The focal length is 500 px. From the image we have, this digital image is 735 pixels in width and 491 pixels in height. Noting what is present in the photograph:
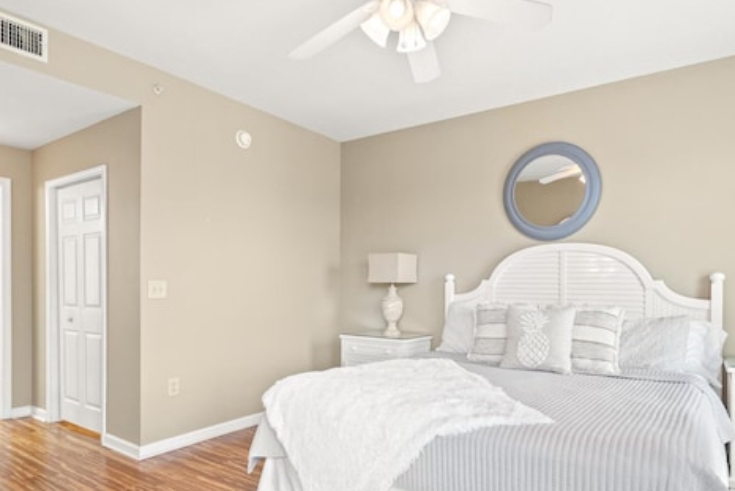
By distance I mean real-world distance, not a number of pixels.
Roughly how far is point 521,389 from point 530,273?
147cm

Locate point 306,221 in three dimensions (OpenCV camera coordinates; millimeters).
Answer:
(-563, -213, 4831)

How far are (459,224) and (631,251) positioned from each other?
4.59ft

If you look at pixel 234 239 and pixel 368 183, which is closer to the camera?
pixel 234 239

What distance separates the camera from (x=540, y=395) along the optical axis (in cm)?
233

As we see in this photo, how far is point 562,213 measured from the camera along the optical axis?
3.73m

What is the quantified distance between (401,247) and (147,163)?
2.19 m

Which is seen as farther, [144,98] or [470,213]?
[470,213]

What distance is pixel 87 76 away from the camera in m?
3.30

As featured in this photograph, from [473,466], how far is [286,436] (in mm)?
990

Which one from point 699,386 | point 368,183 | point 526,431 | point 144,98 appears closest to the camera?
point 526,431

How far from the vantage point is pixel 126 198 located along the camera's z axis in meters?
3.67

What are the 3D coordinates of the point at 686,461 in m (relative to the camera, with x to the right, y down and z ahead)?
(1.05, 0.71, 1.52)

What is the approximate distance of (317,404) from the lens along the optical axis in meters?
2.39

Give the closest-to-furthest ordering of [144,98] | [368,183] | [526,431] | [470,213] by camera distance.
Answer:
[526,431], [144,98], [470,213], [368,183]

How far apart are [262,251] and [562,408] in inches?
116

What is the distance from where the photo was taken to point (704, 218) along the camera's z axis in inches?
125

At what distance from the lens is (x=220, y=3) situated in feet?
9.26

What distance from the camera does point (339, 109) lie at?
14.2ft

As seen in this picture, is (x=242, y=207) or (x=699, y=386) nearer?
(x=699, y=386)

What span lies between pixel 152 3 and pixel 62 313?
9.24ft

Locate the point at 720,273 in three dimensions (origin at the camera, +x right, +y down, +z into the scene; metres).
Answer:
(2.24, 0.18, 3.02)

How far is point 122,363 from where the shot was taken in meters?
3.63
